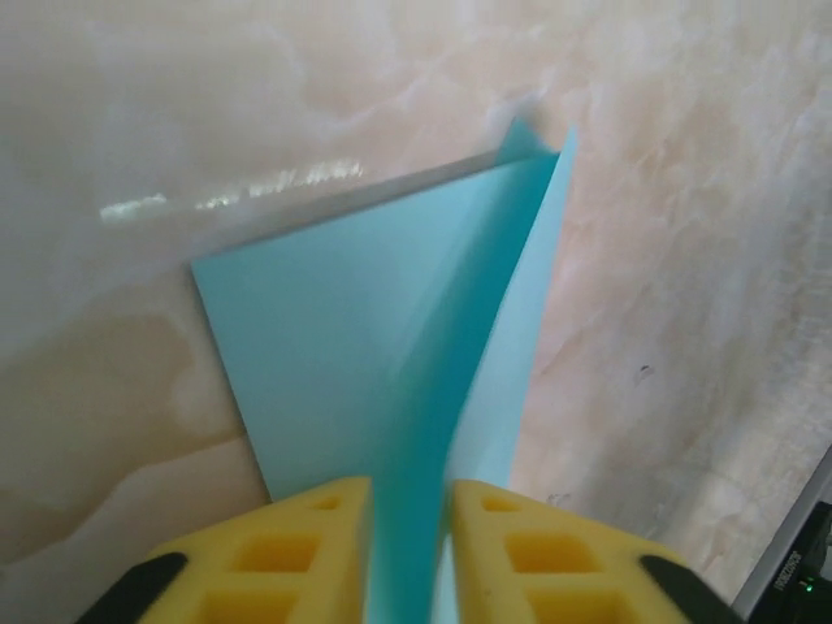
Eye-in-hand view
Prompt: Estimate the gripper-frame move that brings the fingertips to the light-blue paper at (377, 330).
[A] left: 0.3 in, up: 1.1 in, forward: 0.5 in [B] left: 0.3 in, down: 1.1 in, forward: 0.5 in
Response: [A]

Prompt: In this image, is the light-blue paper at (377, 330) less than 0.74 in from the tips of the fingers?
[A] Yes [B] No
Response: [B]

